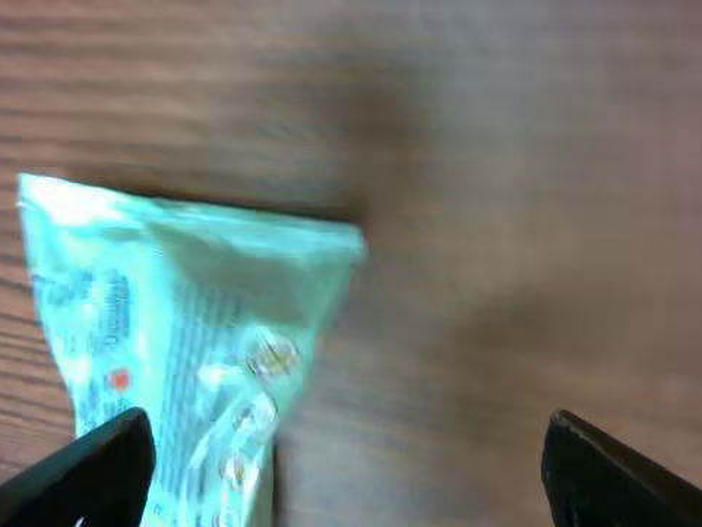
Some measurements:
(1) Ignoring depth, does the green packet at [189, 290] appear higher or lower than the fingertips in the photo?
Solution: Higher.
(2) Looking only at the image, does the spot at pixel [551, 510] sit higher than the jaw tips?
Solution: No.
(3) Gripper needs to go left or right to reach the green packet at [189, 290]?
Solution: Left.
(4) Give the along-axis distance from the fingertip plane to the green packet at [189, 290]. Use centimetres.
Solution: 3.4 centimetres.
